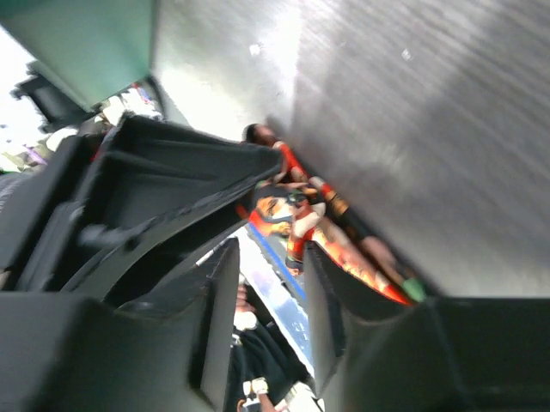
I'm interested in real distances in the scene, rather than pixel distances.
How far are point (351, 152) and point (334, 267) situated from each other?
0.044 m

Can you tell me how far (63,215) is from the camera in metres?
0.134

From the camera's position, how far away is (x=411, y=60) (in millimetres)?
79

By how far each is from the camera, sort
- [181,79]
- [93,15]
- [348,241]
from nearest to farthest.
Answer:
[348,241] → [93,15] → [181,79]

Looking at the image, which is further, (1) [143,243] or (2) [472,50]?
(1) [143,243]

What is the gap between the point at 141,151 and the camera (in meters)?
0.166

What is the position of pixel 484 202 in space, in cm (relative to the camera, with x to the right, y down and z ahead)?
(5.2, -0.1, 8.4)

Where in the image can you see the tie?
(296, 215)

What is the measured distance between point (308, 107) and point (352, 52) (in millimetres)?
39

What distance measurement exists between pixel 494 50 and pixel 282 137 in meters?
0.116

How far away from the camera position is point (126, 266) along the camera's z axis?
141mm

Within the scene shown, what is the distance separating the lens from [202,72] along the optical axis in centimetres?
22.6

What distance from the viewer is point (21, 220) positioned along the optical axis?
0.132 metres

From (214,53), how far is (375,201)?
0.126m

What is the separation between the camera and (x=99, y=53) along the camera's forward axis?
26.0cm

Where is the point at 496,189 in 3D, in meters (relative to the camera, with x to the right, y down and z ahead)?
(0.052, -0.004, 0.079)

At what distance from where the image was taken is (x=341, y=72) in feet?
0.339

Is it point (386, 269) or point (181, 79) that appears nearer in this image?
point (386, 269)
